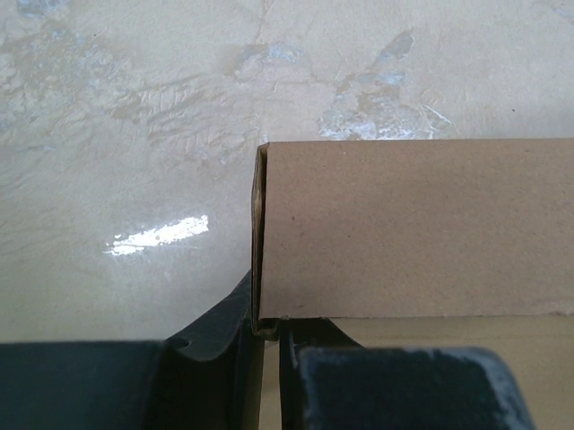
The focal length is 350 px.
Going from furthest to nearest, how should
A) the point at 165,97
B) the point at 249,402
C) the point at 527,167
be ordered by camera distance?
1. the point at 165,97
2. the point at 527,167
3. the point at 249,402

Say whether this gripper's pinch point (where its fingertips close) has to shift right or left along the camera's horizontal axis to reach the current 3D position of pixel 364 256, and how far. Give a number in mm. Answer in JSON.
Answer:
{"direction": "right", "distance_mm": 27}

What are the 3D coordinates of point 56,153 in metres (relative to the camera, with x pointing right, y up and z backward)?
(-0.147, 0.040, -0.215)

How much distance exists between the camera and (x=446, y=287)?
3.49 inches

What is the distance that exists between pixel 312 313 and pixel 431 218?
4.0cm

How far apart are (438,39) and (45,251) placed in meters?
0.284

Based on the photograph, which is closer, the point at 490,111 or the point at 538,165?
the point at 538,165

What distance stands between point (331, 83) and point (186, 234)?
0.133m

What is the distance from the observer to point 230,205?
217 millimetres

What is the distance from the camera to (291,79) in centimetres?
22.4

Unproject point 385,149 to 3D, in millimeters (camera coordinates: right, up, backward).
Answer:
(27, 20, -102)

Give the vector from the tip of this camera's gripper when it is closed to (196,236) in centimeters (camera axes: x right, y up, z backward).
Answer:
(-5.1, 1.3, -6.7)

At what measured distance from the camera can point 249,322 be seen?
89 mm

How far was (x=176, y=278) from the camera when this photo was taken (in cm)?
21.3

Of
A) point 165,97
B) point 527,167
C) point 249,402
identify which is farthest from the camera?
point 165,97

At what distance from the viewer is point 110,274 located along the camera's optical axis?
21.1 cm

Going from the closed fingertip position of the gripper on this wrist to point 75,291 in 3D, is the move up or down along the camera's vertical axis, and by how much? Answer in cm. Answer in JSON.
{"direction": "down", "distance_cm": 2.0}

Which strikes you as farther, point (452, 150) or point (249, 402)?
point (452, 150)

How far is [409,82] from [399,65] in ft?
0.043

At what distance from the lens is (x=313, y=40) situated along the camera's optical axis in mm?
227

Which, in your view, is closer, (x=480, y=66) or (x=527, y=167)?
(x=527, y=167)

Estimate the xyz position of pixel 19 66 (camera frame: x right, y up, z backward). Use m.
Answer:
(-0.172, 0.095, -0.218)

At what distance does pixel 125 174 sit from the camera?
21.6cm

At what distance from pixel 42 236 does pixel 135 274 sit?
6.2cm

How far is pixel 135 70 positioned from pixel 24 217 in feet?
0.374

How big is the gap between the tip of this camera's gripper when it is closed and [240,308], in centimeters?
5.1

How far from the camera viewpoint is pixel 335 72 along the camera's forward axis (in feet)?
0.741
